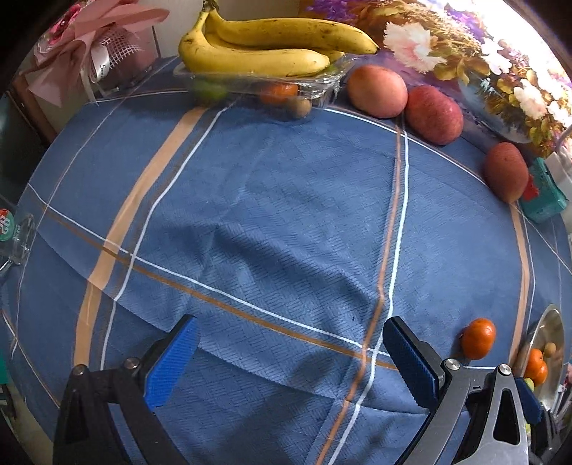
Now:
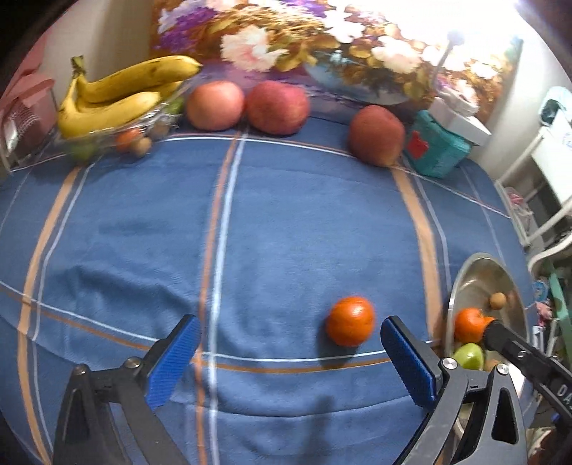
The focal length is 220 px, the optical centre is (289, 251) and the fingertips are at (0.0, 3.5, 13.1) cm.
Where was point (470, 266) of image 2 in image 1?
[546, 314]
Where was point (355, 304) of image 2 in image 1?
[487, 326]
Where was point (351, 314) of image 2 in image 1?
[486, 333]
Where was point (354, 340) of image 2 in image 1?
[480, 355]
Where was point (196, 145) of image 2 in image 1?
[360, 126]
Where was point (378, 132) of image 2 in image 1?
[514, 172]
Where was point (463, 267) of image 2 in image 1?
[543, 314]
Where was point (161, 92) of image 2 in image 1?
[329, 57]
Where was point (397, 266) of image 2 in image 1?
[505, 298]
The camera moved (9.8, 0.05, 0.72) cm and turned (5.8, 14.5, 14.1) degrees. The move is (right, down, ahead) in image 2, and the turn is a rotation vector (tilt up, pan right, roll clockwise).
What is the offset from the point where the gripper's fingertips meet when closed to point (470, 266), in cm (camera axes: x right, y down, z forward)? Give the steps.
Match in image 1: (546, 314)
Lens distortion: too large to triangulate
Depth by eye: about 18.3 cm
Right of the camera: about 20.3 cm
Down from the camera: about 1.7 cm
From the fingertips = (right, down, depth) - fingertips = (20.3, 1.7, 18.3) - (0.0, 3.5, 13.1) = (20.3, -1.8, 5.2) cm
Between the fingers? no
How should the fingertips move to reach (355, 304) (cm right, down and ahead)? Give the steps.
Match in image 1: (487, 326)
Lens distortion: too large to triangulate
Depth by eye: about 14.4 cm
Right of the camera: about 4.6 cm
Down from the camera: about 3.7 cm
From the fingertips = (right, down, depth) - fingertips = (4.6, 3.7, 14.4) - (0.0, 3.5, 13.1) = (4.6, 0.2, 1.3) cm
Between the fingers? maybe
